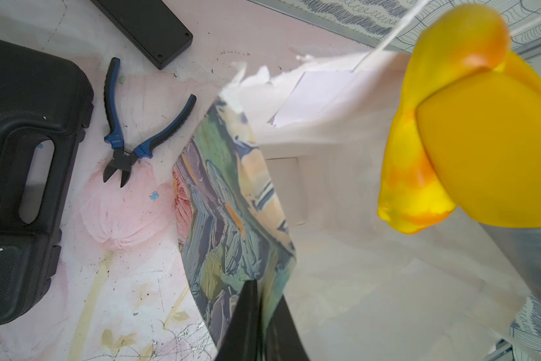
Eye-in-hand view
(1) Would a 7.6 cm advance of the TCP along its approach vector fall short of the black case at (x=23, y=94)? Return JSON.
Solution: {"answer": true}
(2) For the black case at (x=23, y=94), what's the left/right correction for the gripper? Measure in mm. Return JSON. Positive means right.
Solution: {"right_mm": -218}
